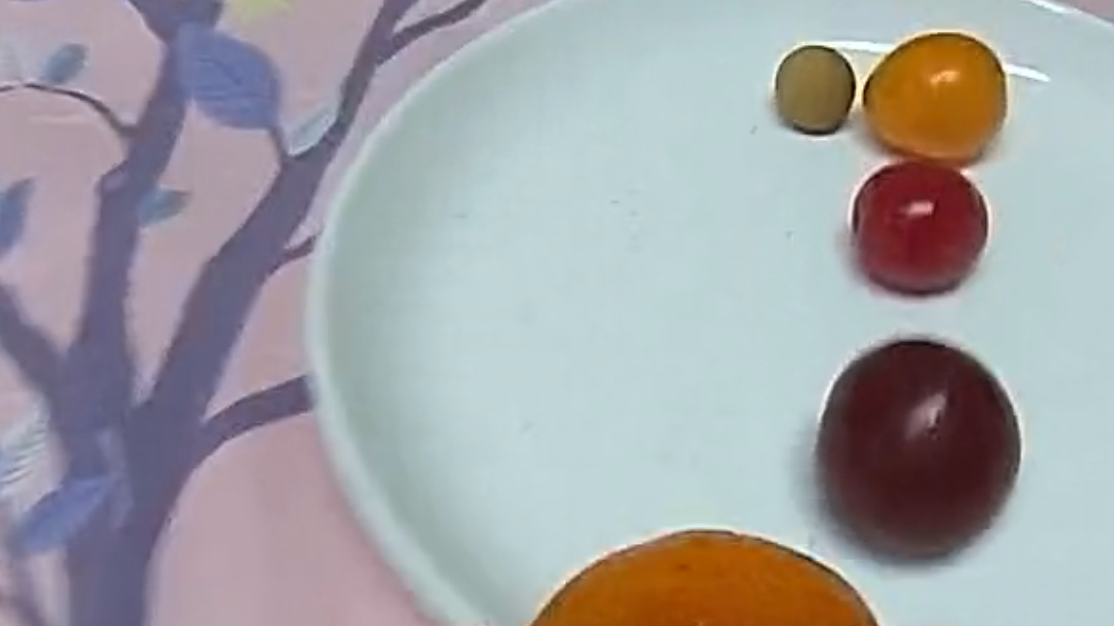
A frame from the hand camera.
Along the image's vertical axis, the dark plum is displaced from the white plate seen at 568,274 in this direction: down.
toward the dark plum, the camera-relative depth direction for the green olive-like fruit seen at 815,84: closer
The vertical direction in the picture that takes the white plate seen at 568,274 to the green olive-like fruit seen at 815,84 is up.
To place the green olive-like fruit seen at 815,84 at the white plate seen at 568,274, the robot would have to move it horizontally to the left in the image.
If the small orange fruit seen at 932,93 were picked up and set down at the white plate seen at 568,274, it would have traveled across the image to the left.
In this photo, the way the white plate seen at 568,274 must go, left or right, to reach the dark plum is right.
